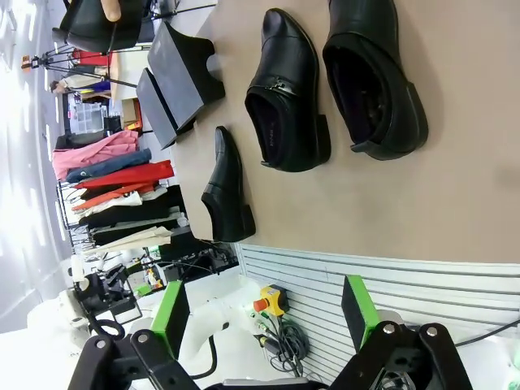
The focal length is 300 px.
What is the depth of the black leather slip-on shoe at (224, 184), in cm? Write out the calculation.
True size ≈ 8.5 cm
Endpoints: (206, 189), (242, 181)
Apparent size = √((242 - 206)² + (189 - 181)²) = 37 px
Depth = focal length × true size / apparent size = 300 × 8.5 / 37 = 68.9 cm
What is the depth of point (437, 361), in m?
0.073
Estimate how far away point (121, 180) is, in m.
1.894
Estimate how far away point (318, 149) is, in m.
0.416
